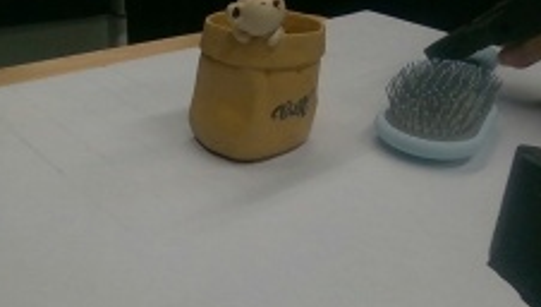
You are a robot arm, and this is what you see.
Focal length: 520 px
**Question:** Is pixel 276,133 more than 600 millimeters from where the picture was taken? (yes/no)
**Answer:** no

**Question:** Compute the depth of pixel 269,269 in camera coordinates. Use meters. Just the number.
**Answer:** 0.238

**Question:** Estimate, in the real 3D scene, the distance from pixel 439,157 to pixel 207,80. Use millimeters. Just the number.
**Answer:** 157

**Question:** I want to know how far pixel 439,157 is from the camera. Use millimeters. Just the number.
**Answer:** 349

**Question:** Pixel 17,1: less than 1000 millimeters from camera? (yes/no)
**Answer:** no

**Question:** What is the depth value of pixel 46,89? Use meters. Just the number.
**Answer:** 0.405

